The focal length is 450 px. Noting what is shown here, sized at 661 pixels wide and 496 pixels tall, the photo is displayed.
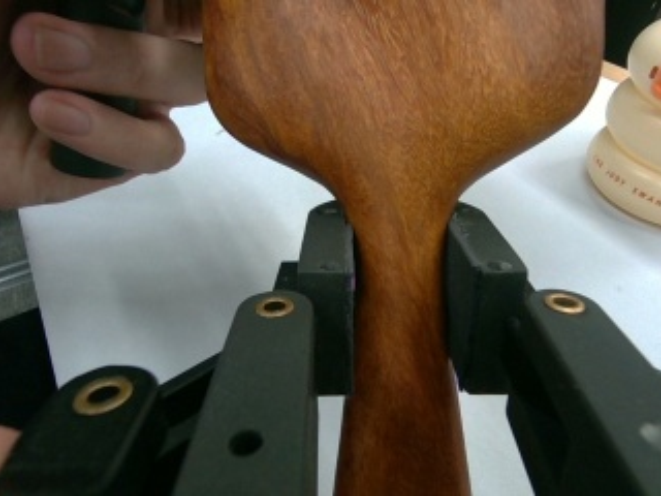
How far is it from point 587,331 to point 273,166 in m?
0.260

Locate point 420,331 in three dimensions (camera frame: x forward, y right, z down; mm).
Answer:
(90, 18, 17)

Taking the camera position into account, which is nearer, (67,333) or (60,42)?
(60,42)

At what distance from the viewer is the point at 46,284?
23.0 cm

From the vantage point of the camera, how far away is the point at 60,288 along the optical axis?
227 mm

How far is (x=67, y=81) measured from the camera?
0.137m

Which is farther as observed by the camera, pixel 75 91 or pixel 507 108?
pixel 75 91

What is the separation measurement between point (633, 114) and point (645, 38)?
0.041m

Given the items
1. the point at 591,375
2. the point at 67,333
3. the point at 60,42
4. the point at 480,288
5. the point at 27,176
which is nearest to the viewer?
the point at 591,375

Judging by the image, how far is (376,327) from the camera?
9.2cm

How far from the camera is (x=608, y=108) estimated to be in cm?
26.5

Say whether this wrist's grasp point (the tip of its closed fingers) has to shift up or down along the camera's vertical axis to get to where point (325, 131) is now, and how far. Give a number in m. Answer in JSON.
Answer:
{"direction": "up", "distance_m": 0.031}

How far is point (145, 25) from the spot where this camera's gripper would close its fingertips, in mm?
118

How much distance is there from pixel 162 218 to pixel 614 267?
10.07 inches

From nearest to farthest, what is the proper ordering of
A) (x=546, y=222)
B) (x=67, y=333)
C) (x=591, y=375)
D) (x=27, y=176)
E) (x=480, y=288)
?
(x=591, y=375)
(x=480, y=288)
(x=27, y=176)
(x=67, y=333)
(x=546, y=222)

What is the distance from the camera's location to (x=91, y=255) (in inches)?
9.59

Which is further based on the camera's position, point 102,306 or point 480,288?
point 102,306

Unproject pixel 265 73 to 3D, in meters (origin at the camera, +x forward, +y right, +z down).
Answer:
(0.095, -0.013, -0.036)

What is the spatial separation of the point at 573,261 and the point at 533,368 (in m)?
0.198

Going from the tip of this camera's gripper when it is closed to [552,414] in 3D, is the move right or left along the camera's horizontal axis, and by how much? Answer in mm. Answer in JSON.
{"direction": "right", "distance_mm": 16}

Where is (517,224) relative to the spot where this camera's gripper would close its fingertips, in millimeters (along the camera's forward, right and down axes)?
(149, 95, -21)

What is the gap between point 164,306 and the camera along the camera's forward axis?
21.8cm

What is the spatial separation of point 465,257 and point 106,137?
0.122 m

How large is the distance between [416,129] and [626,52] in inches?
62.95

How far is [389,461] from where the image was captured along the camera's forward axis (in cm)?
8.9

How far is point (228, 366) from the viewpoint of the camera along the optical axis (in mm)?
61

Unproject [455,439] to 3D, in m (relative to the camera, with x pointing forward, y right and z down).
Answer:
(0.090, 0.026, 0.039)
